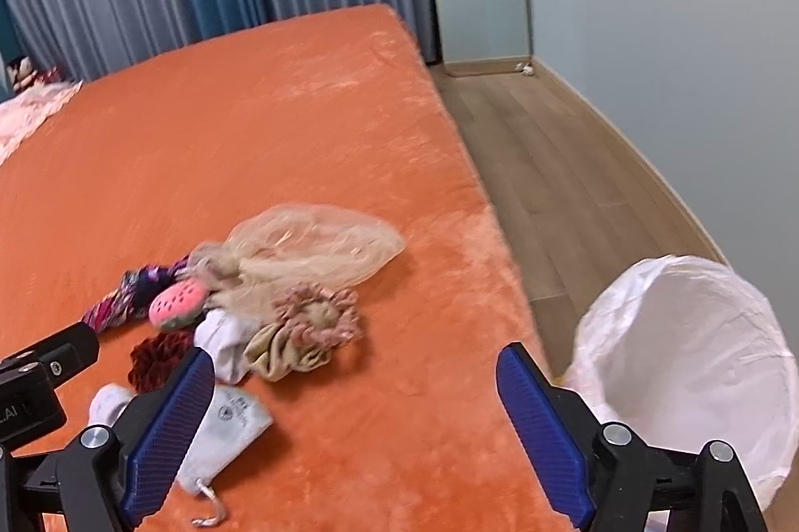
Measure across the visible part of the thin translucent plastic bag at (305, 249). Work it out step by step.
True span ≈ 18.2 cm
Edge pixels: (209, 287), (381, 220)
Span in pixels = √((381 - 209)² + (287 - 220)²) = 185 px
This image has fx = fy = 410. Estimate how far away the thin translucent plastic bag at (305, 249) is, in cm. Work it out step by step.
Depth = focal length × true span / span in pixels = 410 × 18.2 / 185 = 40.3 cm
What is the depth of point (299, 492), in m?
0.258
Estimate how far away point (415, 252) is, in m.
0.417
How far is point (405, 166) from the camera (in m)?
0.532
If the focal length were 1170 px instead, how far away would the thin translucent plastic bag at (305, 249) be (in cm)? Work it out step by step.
Depth = focal length × true span / span in pixels = 1170 × 18.2 / 185 = 115.1 cm
